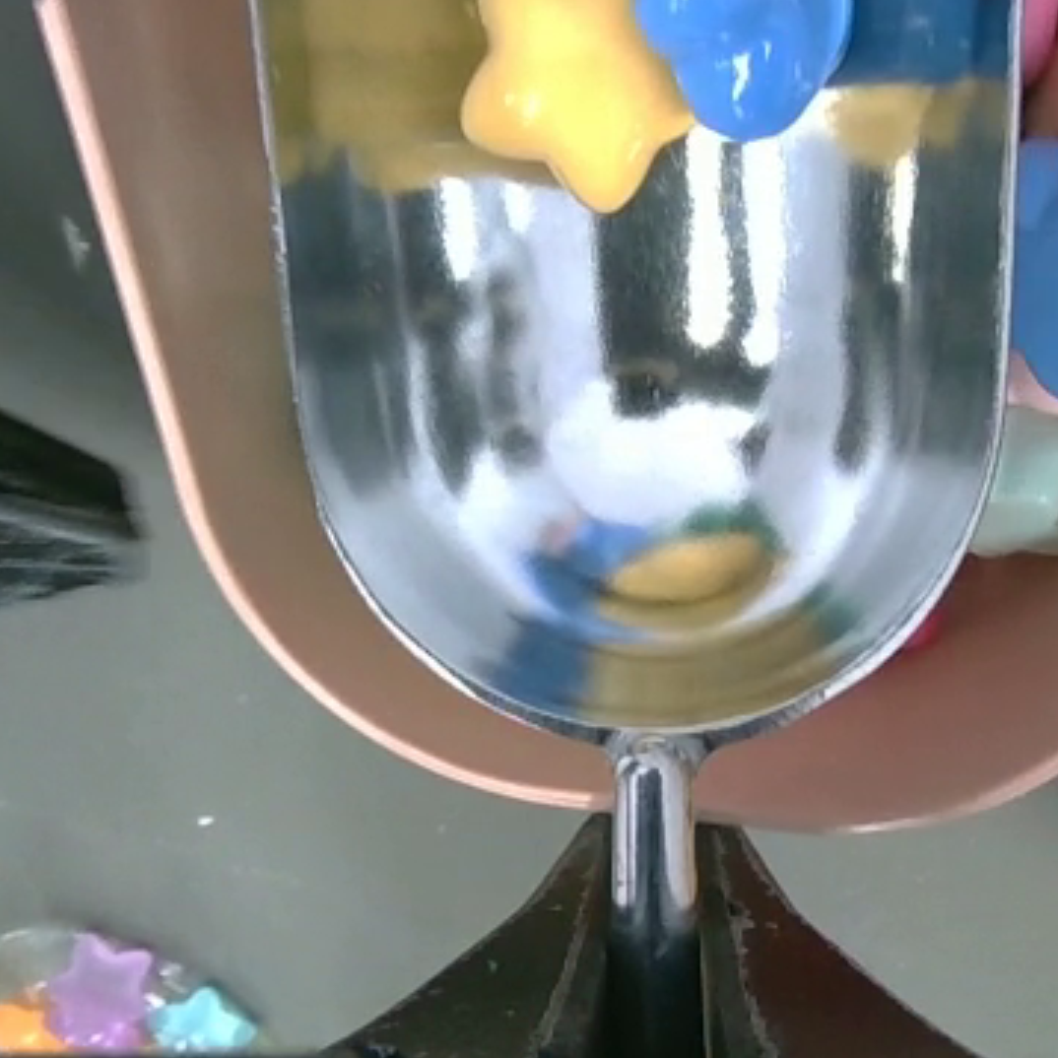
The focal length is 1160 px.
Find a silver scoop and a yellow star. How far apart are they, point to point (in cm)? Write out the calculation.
Silver scoop: at (651, 462), depth: about 9.8 cm
Yellow star: at (571, 93), depth: about 8.9 cm
Offset in the image plane: about 2.7 cm
Depth offset = 9.8 - 8.9 = 0.9 cm
Straight-line distance = sqrt(offset in the image plane^2 + depth offset^2) = sqrt(2.7^2 + 0.9^2) = 2.8 cm
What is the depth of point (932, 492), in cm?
9.5
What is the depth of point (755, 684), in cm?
10.0
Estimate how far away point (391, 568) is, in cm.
9.9
